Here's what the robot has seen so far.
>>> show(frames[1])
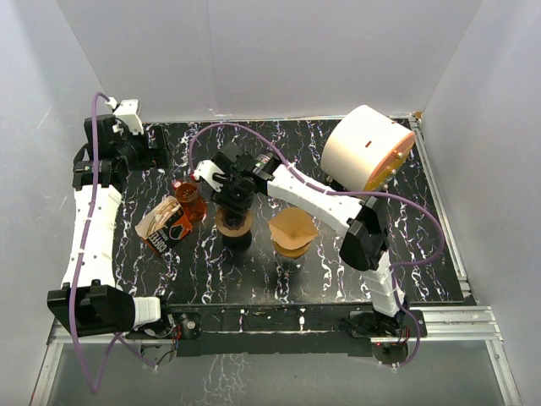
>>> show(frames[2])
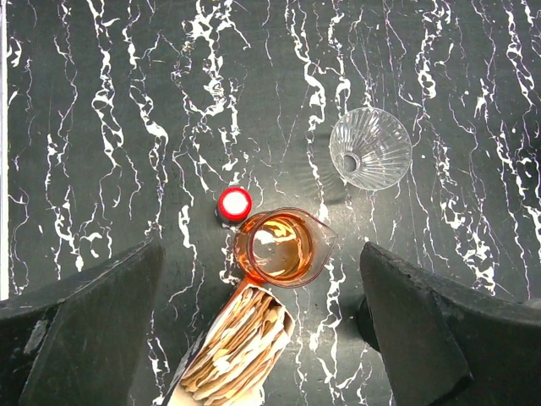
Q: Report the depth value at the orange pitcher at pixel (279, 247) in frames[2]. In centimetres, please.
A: roughly 42.3 cm
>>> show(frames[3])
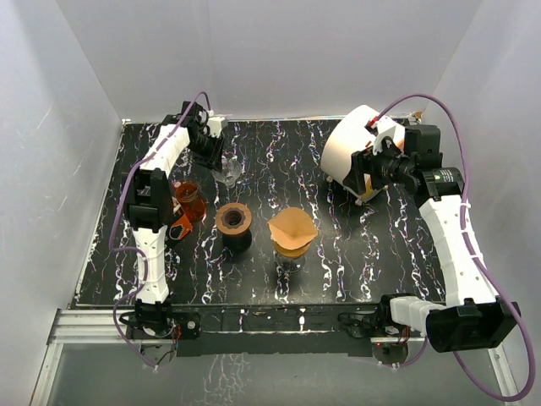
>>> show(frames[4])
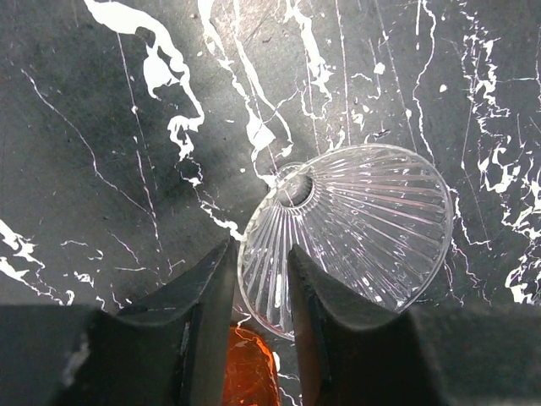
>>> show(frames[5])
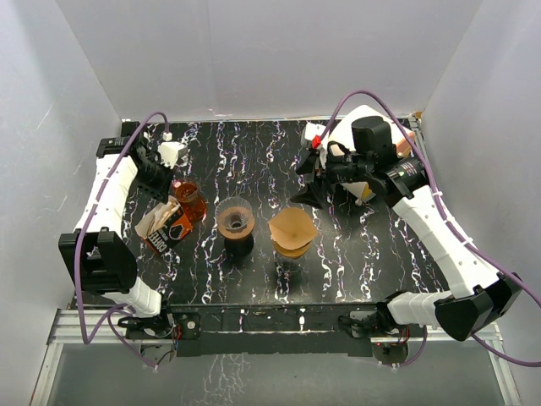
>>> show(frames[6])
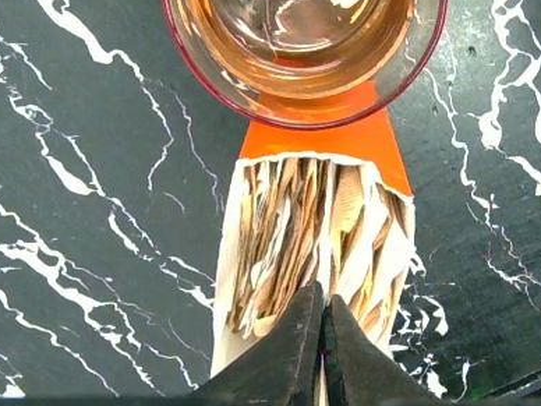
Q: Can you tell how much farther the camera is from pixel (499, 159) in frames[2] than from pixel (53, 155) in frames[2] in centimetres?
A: roughly 7.6 cm
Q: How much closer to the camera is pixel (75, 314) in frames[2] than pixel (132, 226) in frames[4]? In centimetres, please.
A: 11.1 cm
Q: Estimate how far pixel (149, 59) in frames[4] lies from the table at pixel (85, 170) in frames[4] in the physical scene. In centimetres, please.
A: roughly 6.6 cm
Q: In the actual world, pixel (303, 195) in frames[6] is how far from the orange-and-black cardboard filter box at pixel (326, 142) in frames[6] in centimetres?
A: roughly 1.7 cm
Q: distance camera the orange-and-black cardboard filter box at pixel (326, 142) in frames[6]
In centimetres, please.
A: roughly 16.2 cm
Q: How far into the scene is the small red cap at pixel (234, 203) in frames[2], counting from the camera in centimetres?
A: roughly 34.8 cm
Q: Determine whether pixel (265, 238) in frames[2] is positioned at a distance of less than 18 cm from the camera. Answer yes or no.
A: no
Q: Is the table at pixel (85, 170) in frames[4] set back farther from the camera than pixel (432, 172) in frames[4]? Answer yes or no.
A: no
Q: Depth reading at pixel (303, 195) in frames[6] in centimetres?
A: roughly 15.9 cm
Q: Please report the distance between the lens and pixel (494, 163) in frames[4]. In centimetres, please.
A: roughly 24.3 cm
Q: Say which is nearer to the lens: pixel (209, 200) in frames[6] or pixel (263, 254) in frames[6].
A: pixel (263, 254) in frames[6]
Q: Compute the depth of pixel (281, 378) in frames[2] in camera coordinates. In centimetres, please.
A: roughly 40.4 cm
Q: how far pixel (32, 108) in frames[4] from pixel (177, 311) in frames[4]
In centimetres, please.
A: roughly 14.3 cm
